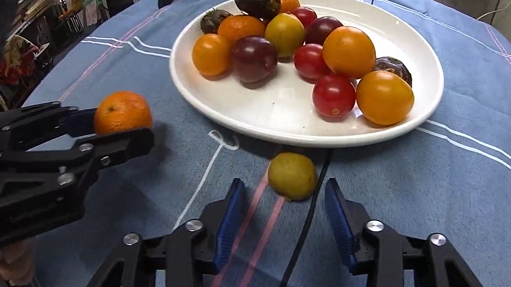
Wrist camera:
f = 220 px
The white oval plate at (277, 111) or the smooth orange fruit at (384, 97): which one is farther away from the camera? The white oval plate.
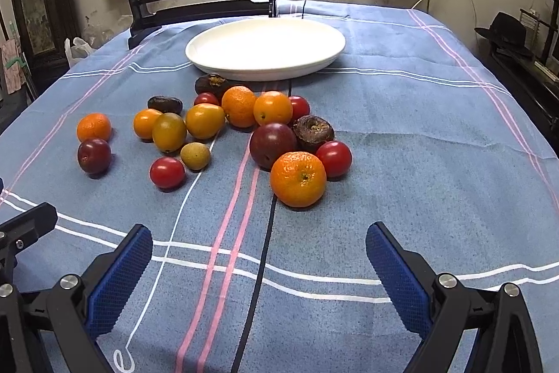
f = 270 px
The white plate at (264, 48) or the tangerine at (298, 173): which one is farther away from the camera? The white plate.
